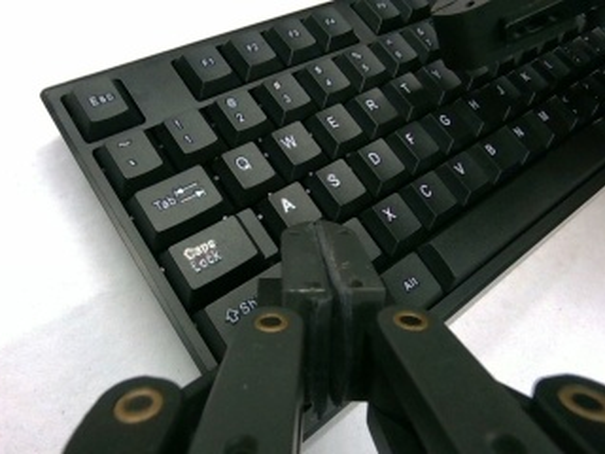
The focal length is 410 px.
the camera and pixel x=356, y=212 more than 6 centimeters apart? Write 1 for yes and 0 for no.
1
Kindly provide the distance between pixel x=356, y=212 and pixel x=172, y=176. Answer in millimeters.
60 millimeters
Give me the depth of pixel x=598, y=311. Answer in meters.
0.166 meters
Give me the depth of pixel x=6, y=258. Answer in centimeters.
11.6 centimeters
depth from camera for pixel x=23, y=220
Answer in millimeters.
122 millimeters
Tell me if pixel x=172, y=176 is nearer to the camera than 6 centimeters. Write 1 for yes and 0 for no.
0
